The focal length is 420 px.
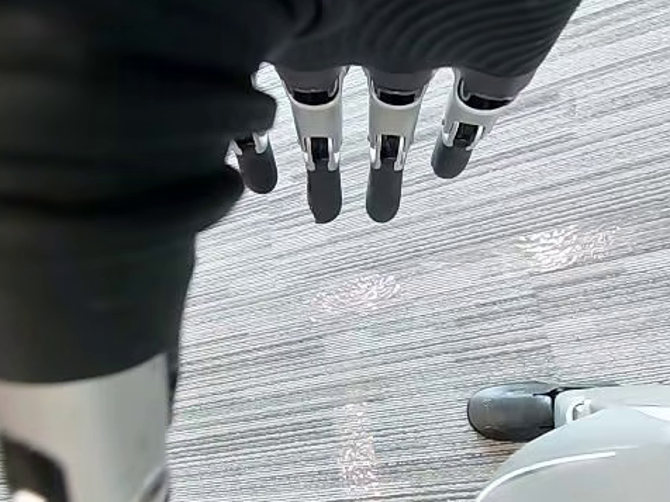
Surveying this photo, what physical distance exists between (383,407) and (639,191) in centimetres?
43.2

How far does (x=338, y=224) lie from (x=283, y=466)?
1.166 ft

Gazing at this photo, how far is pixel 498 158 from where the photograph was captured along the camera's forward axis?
0.587 metres

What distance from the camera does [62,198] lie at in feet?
0.144

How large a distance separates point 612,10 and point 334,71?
2.263 feet

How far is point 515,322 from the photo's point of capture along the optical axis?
538 millimetres

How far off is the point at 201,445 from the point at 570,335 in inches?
21.70

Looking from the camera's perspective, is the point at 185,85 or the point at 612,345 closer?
the point at 185,85

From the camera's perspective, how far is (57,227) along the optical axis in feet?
0.145

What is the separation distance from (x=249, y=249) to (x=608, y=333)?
0.527m

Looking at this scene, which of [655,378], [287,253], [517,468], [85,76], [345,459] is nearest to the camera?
[85,76]

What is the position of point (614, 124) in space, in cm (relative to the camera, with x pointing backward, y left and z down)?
(-54.2, -37.1, -16.8)

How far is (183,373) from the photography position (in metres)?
0.714

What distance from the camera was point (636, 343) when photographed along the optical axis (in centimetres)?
48.7

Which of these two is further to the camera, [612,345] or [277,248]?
[277,248]

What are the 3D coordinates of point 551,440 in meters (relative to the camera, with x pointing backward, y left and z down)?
(-0.205, -0.105, 0.092)

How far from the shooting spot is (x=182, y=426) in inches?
27.33

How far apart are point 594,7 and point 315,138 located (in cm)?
66.0

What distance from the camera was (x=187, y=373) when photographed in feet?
2.333

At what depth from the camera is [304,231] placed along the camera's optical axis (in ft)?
2.234

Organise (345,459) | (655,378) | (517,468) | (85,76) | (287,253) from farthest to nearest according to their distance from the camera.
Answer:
(287,253) > (345,459) > (655,378) > (517,468) > (85,76)

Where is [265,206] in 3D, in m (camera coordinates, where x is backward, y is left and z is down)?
(-0.723, 0.117, -0.076)

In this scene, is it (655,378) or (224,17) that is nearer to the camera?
(224,17)
